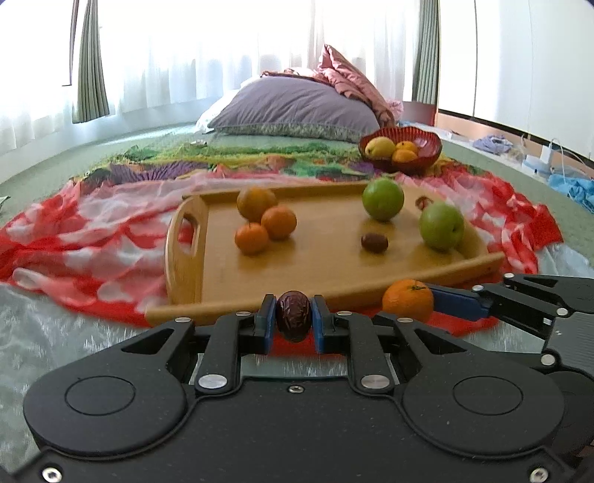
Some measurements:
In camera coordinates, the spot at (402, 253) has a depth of 11.7 inches.
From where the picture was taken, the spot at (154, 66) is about 50.9 inches away.
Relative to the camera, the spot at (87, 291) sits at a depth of 8.8 inches.
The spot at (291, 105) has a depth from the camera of 37.6 inches.
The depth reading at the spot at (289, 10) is 49.3 inches.
